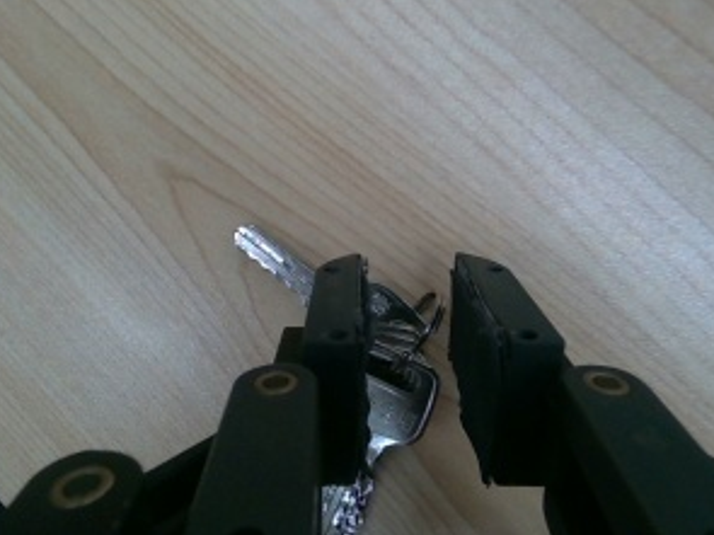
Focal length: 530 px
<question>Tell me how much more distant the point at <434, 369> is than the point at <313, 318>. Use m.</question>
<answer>0.045 m.</answer>
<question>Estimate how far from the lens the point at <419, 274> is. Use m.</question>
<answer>0.124 m.</answer>
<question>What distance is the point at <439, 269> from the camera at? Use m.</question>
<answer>0.123 m.</answer>
